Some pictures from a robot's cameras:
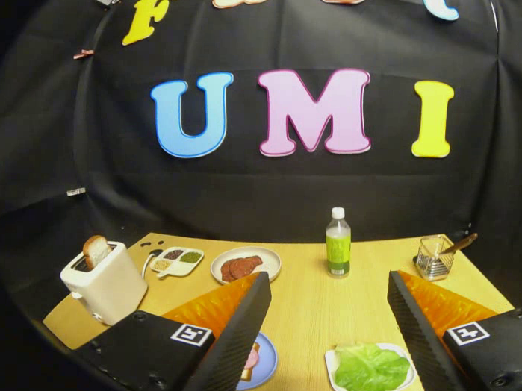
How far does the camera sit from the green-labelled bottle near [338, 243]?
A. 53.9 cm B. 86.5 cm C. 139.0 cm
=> A. 53.9 cm
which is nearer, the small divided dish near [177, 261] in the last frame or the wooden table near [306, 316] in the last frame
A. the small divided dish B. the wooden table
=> B. the wooden table
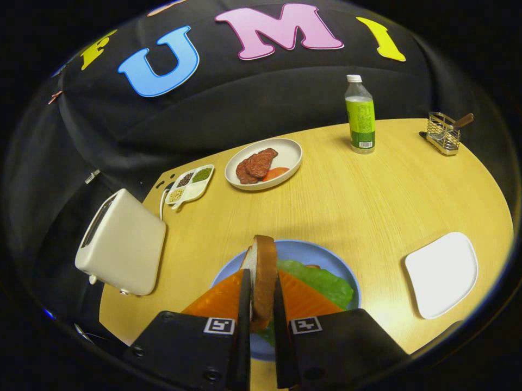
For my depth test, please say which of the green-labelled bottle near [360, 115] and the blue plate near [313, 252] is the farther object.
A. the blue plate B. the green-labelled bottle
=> B. the green-labelled bottle
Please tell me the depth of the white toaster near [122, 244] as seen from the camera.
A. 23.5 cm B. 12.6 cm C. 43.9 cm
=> A. 23.5 cm
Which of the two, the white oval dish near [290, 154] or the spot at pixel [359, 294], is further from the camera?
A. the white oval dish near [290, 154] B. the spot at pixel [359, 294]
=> A. the white oval dish near [290, 154]
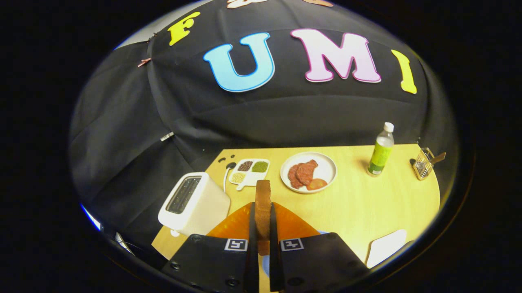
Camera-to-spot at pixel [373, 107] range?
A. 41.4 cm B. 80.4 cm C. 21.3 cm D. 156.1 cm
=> A. 41.4 cm
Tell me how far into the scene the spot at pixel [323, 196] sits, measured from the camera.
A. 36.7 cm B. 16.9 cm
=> A. 36.7 cm
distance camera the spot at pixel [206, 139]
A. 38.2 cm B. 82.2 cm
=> B. 82.2 cm
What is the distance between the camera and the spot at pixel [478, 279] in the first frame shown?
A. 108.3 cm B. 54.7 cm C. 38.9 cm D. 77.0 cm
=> C. 38.9 cm
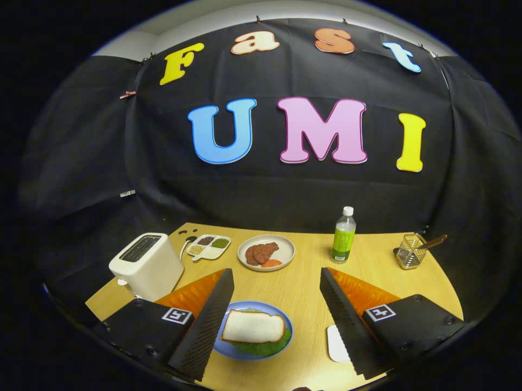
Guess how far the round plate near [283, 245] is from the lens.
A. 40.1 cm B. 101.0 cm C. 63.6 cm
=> C. 63.6 cm
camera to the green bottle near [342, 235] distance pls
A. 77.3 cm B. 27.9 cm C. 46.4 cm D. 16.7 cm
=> C. 46.4 cm
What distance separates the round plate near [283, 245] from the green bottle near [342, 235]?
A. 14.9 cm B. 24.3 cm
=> B. 24.3 cm
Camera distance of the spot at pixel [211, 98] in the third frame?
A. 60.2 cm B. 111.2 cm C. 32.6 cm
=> A. 60.2 cm
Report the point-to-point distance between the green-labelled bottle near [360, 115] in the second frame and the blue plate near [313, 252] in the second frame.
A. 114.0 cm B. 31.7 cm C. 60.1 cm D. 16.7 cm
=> B. 31.7 cm
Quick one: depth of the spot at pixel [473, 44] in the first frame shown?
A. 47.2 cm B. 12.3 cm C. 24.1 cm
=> A. 47.2 cm
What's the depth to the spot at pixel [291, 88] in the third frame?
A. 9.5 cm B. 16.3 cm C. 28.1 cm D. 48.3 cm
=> D. 48.3 cm
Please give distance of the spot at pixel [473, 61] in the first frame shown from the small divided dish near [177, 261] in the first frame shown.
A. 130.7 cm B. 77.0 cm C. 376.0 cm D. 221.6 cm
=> A. 130.7 cm
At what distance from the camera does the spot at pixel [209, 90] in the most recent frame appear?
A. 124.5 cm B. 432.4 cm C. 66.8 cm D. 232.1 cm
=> C. 66.8 cm
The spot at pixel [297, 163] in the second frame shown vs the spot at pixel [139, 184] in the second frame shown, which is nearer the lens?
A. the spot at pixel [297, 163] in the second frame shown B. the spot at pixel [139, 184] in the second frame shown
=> A. the spot at pixel [297, 163] in the second frame shown
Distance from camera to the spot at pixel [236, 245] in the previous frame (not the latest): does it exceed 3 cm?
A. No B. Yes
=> B. Yes
